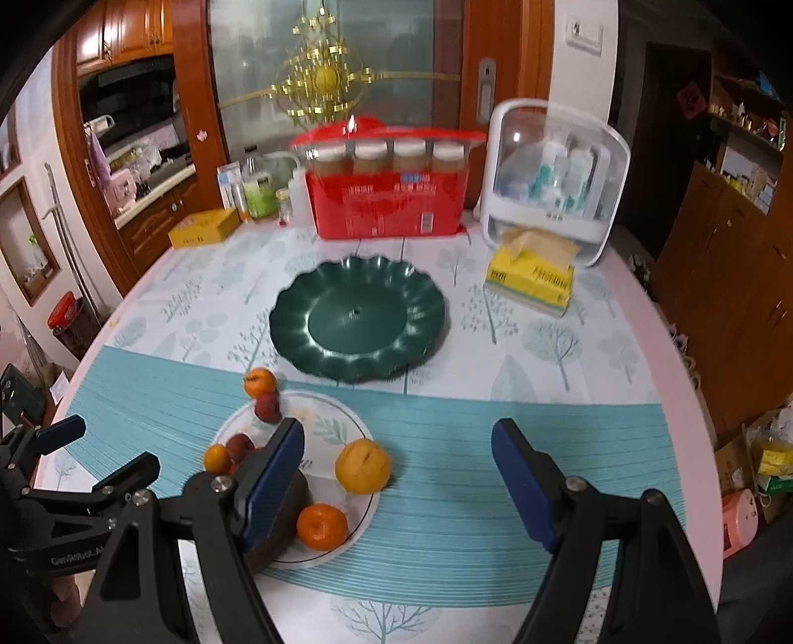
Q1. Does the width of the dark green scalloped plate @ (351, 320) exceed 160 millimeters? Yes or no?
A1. Yes.

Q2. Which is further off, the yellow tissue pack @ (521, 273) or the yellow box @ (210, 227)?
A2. Of the yellow tissue pack @ (521, 273) and the yellow box @ (210, 227), the one farther from the camera is the yellow box.

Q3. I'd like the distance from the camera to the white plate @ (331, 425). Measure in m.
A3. From the viewpoint of this photo, the white plate @ (331, 425) is 0.318 meters away.

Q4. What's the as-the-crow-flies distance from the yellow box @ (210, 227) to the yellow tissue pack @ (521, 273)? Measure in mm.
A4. A string stretched from the yellow box @ (210, 227) to the yellow tissue pack @ (521, 273) would measure 659 millimeters.

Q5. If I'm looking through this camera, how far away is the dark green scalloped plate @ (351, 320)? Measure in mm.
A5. The distance between the lens and the dark green scalloped plate @ (351, 320) is 414 millimeters.

